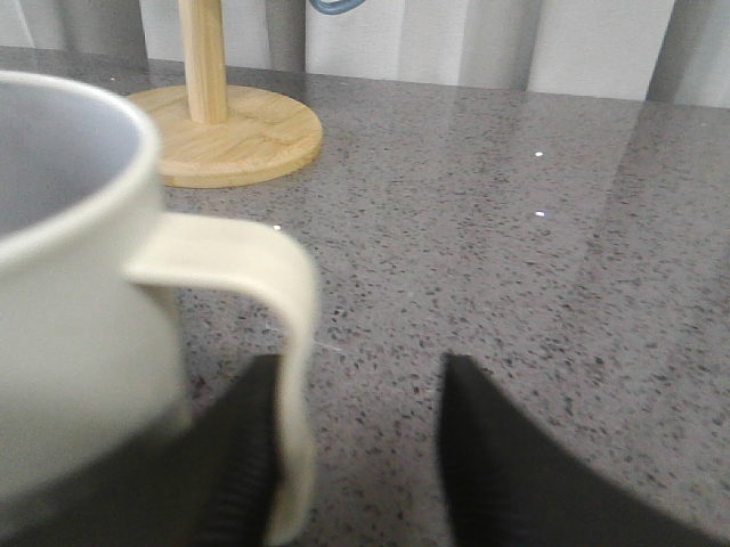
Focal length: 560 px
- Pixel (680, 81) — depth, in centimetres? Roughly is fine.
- Pixel (680, 81) sits about 46 cm away.
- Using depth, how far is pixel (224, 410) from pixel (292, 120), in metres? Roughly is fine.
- Roughly 0.28 m.
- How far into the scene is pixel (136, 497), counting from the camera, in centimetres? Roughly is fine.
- Roughly 7 cm from the viewpoint.
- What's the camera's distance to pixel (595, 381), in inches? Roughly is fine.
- Approximately 8 in.
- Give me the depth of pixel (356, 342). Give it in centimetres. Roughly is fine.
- Roughly 20 cm from the viewpoint.
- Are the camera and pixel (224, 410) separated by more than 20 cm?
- No
